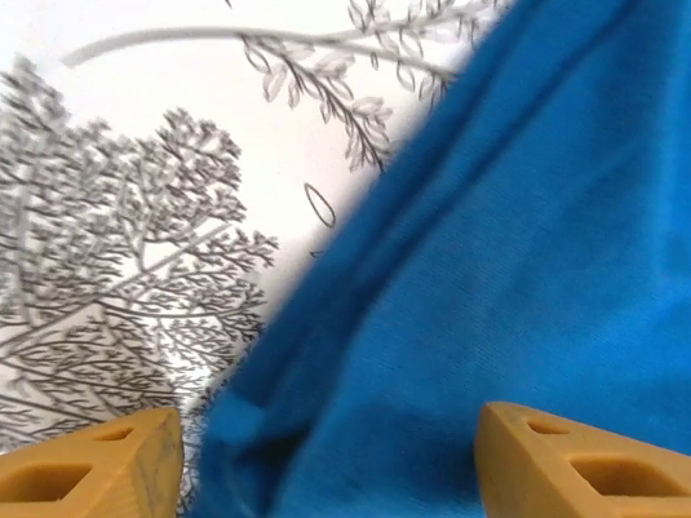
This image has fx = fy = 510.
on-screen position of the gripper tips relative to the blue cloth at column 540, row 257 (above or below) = below
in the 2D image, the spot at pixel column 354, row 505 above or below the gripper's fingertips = below
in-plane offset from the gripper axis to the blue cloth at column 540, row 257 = right by 4.0 centimetres, up by 2.8 centimetres
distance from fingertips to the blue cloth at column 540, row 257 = 5.1 centimetres
